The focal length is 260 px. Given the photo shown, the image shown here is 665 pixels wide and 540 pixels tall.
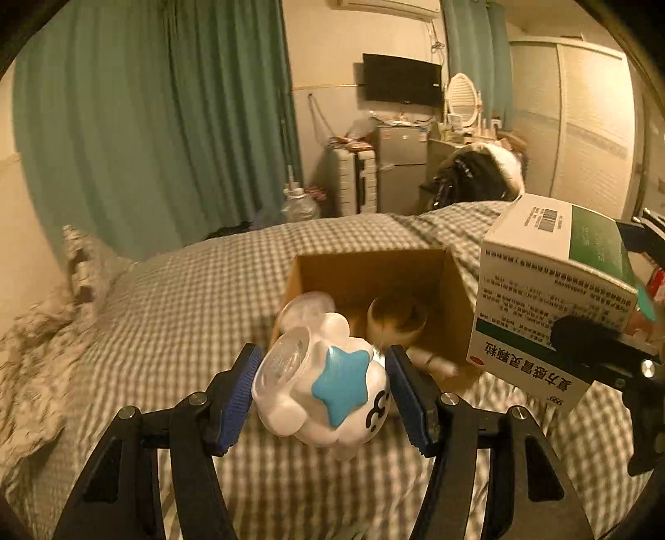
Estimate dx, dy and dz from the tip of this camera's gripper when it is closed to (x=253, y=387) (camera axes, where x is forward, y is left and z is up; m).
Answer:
(-0.040, 0.026, -0.004)

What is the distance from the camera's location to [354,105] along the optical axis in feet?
5.515

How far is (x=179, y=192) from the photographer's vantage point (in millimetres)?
1540

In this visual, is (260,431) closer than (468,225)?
Yes

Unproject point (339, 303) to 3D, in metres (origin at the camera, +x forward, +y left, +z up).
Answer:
(0.406, -0.026, -0.029)

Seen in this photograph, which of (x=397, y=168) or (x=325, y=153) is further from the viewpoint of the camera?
(x=325, y=153)

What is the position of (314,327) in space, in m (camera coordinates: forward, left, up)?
(0.093, 0.003, -0.016)

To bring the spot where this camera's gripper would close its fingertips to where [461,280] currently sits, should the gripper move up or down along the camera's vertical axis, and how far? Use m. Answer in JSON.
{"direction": "up", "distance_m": 0.040}

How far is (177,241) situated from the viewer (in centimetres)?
139.4

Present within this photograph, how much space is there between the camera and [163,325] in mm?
412

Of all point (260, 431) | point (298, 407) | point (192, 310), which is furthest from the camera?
point (192, 310)

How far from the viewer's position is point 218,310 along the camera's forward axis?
1.417 feet

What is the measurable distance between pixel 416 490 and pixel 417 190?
6.524ft

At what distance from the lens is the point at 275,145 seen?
73.39 inches

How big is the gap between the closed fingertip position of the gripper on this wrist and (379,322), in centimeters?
26.1

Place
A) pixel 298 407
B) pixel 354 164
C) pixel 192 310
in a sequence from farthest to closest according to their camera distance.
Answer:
pixel 354 164 > pixel 192 310 > pixel 298 407

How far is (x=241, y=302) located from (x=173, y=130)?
1.814 m

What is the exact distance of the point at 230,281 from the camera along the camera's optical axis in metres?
0.487

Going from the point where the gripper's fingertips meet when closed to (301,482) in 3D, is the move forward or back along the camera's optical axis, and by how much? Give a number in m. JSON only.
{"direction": "forward", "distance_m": 0.097}

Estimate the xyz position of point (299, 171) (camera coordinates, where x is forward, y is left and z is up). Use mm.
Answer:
(2000, 195, 955)

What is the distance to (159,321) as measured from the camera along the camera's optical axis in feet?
1.385

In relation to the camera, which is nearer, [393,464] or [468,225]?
[393,464]

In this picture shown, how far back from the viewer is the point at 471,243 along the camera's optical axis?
19.62 inches

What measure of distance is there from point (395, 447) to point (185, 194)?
6.459ft

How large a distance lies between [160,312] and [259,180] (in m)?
1.824

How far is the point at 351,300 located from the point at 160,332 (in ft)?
1.146

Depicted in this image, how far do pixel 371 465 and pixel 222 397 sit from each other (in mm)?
243
